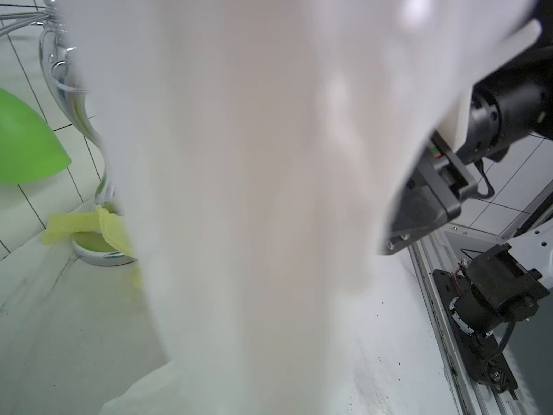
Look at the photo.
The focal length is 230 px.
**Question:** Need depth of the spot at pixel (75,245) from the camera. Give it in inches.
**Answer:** Depth: 15 in.

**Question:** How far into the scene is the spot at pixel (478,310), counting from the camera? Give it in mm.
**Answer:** 355 mm or so.

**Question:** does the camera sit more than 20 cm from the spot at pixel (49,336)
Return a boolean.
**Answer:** True

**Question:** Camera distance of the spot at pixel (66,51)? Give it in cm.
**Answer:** Looks like 28 cm.

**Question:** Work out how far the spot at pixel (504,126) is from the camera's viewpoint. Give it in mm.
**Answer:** Its depth is about 144 mm.

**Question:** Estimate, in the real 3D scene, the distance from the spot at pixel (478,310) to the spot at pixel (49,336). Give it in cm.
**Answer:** roughly 61 cm

